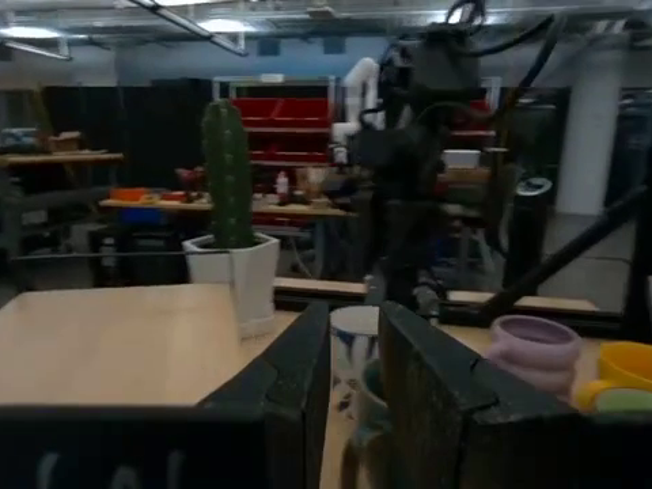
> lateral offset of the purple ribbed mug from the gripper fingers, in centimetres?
Right 19.0 cm
